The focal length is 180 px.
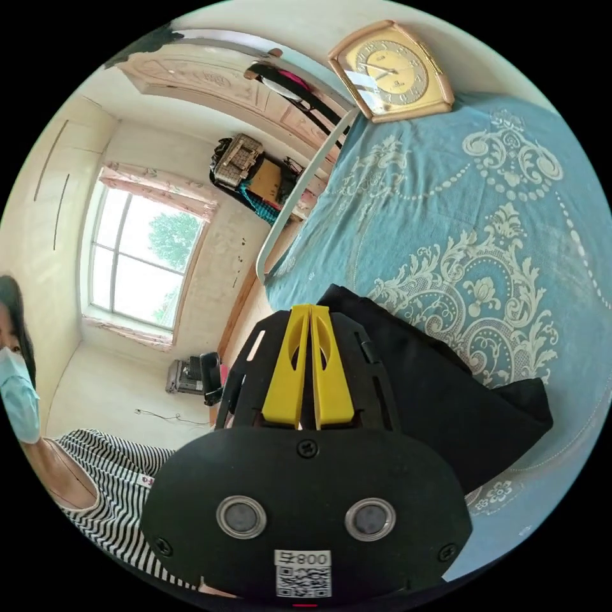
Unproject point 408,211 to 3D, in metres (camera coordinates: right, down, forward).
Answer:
(0.237, -0.234, 0.350)

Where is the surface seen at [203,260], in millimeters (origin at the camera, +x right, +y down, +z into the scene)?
(-1894, -899, 2819)

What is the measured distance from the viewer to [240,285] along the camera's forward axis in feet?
11.127

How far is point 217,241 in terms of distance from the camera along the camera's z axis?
8.955 feet

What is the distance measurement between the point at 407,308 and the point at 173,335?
14.730 ft

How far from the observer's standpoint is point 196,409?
3389 millimetres

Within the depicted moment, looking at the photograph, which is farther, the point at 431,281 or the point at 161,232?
the point at 161,232

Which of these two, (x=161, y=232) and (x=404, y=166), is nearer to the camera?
(x=404, y=166)

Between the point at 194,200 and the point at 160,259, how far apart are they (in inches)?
52.38

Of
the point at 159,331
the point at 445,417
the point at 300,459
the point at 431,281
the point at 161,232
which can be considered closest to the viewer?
the point at 300,459

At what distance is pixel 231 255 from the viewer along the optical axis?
2989 millimetres

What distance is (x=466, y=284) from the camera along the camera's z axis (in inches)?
9.05

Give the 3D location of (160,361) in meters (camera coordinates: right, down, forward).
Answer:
(-3.611, 1.247, 3.369)

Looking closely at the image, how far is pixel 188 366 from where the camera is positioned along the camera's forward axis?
3.444 meters

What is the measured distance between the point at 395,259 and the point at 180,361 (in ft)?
15.618

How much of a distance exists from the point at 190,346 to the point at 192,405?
1.445 meters

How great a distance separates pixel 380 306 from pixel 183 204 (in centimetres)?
321.8

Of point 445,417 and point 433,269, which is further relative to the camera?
point 433,269

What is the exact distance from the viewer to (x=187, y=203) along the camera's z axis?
6.985 feet

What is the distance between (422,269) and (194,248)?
3403mm

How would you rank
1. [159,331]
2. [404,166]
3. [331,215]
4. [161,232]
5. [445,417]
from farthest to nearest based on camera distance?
[159,331], [161,232], [331,215], [404,166], [445,417]

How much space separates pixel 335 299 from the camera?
0.386m
